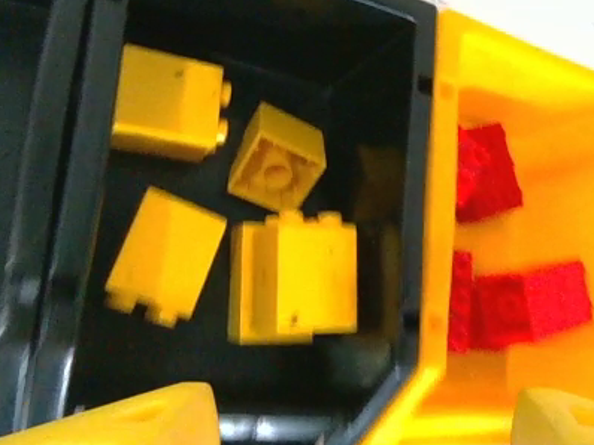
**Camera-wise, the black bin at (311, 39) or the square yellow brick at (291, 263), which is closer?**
The square yellow brick

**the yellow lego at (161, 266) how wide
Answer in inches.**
1.2 in

